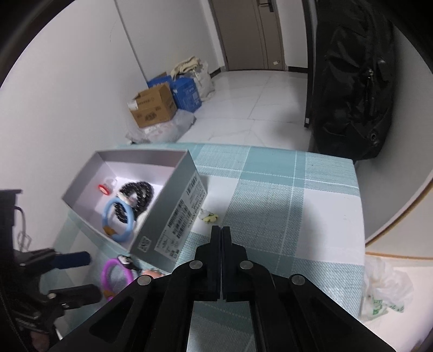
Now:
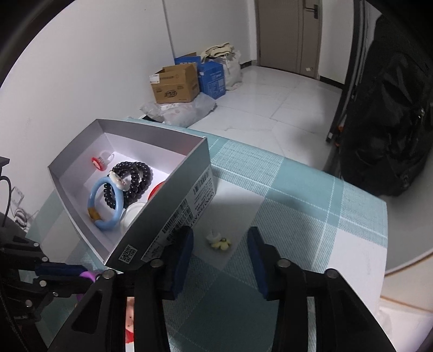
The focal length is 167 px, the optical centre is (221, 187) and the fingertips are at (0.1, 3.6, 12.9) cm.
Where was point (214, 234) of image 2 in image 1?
[204, 212]
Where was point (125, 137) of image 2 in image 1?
[124, 162]
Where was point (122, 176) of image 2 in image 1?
[128, 195]
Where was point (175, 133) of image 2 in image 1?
[162, 151]
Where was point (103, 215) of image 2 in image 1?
[117, 230]
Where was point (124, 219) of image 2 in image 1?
[136, 228]
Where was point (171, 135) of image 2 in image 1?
[159, 153]
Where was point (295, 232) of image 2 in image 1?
[267, 199]
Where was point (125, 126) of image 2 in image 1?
[122, 153]
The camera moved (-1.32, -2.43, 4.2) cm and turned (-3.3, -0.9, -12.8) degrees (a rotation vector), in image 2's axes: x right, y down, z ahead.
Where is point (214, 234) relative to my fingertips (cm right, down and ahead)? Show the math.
In image 1: (204, 212)
Lens distortion: small
Corrected for the turn = (204, 212) rotated by (3.3, 0.9, 12.8) degrees = (203, 198)
Disparity in y = 198 - 234 = -36 px
Pixels from centre = 198 - 187 = 11 px
Depth = (focal length * move down - pixels from centre * move ahead) / disparity = (167 * (-2.43) - 11 * 4.2) / (-36) = (-405.81 - 46.2) / (-36) = -452.01 / (-36) = 12.6 cm
Right of the camera = (x - centre x) * depth / focal length = (214 - 221) * 12.6 / 167 = -0.5 cm
Down from the camera = (y - centre y) * depth / focal length = (234 - 187) * 12.6 / 167 = 3.5 cm
Offset = (right, down, depth) - fingertips = (-0.5, 3.5, 12.6) - (0.1, 3.6, 12.9) = (-0.6, -0.1, -0.3) cm
Is that point where the fingertips would close? yes
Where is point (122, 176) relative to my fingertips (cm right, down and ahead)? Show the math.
In image 1: (128, 195)
Lens distortion: too large to triangulate
Estimated depth ≈ 16.7 cm
Right of the camera ≈ -11.3 cm
Down from the camera ≈ -1.3 cm
Offset = (right, down, depth) - fingertips = (-11.3, -1.3, 16.7) - (0.1, 3.6, 12.9) = (-11.4, -4.9, 3.8) cm
Is that point where the fingertips would close? no
